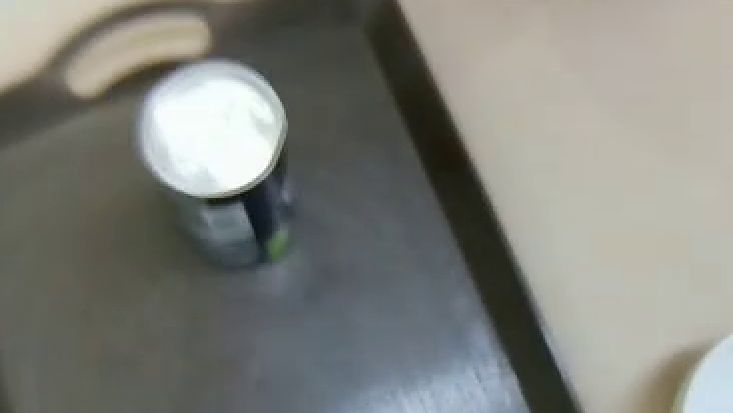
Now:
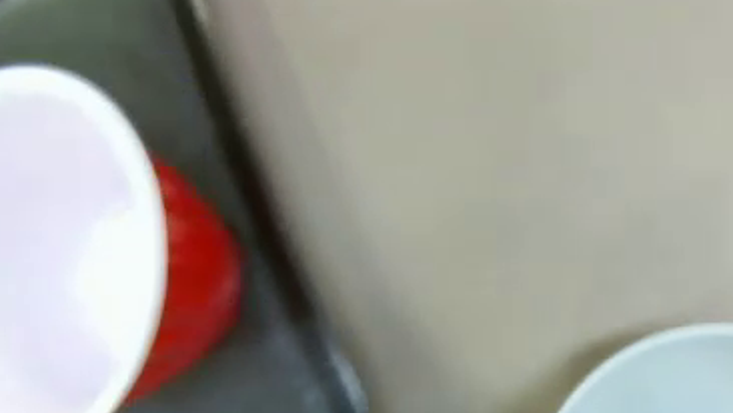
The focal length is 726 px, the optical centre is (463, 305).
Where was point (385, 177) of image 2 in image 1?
[552, 233]
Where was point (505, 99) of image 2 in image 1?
[621, 190]
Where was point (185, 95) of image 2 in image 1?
[409, 162]
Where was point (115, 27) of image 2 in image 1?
[345, 103]
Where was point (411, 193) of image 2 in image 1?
[569, 244]
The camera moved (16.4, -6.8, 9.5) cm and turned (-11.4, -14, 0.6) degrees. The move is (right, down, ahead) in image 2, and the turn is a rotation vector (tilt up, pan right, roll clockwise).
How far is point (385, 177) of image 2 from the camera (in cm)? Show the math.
In image 1: (552, 233)
Lens distortion: small
Corrected for the turn = (552, 233) rotated by (11.4, 14, -0.6) degrees = (749, 70)
Disparity in x = 749 - 385 = 364 px
Pixels from centre = 749 - 463 = 286 px
Depth = (focal length × move right - pixels from centre × move ahead) / disparity = (726 × 16.4 - 286 × 9.5) / 364 = (11906.4 - 2717) / 364 = 9189.4 / 364 = 25.2 cm
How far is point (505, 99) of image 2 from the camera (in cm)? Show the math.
In image 1: (621, 190)
Lens distortion: small
Corrected for the turn = (621, 190) rotated by (11.4, 14, -0.6) degrees = (835, 13)
Disparity in x = 835 - 505 = 330 px
Pixels from centre = 835 - 463 = 372 px
Depth = (focal length × move right - pixels from centre × move ahead) / disparity = (726 × 16.4 - 372 × 9.5) / 330 = (11906.4 - 3534) / 330 = 8372.4 / 330 = 25.4 cm
